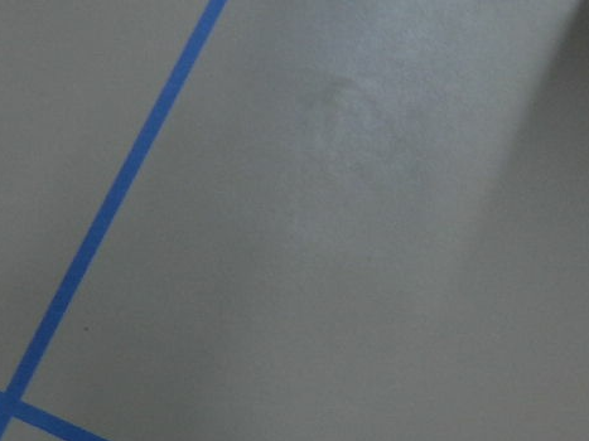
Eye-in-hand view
Pixel (454,289) appears at a camera distance of 362 mm.
The Euclidean distance from pixel (584,303) to pixel (223,381) measures 226 mm.
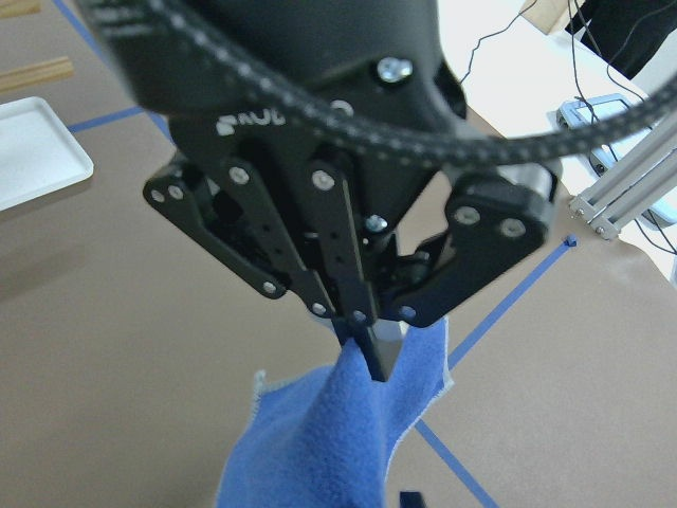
Pixel (203,438) appears at a camera distance of 358 mm.
The Euclidean distance from pixel (433,287) to pixel (416,28) measures 70 mm.
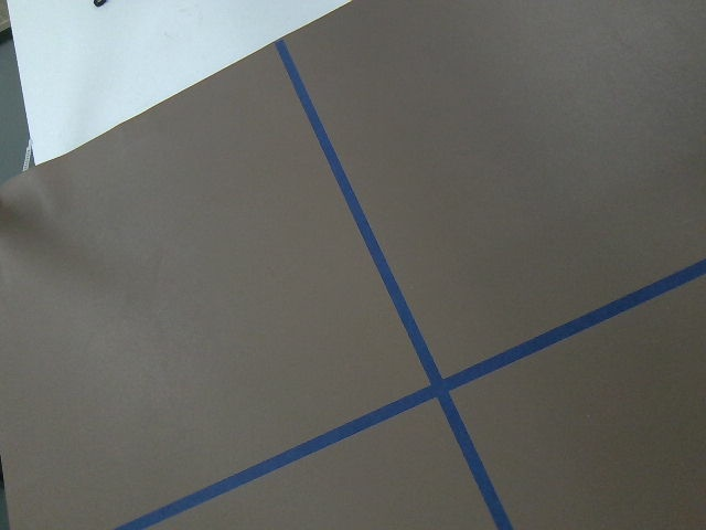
Pixel (354,373) appears at a camera distance of 418 mm.
The Euclidean distance from pixel (650,383) to pixel (600,168) measures 175 mm.
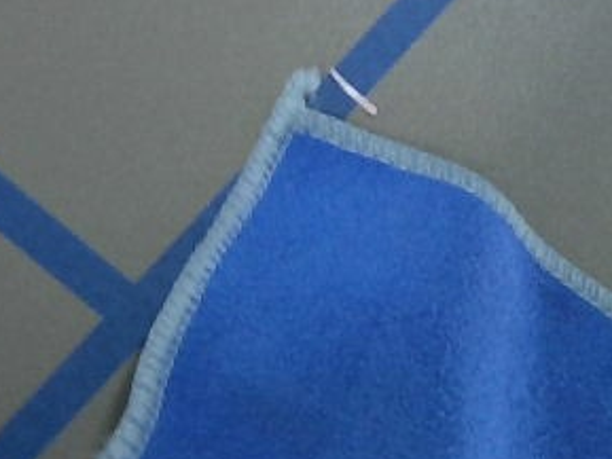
Pixel (401,328) appears at a camera distance of 219 mm.
The Euclidean distance from pixel (358,432) to pixel (608,98) measures 105 mm.
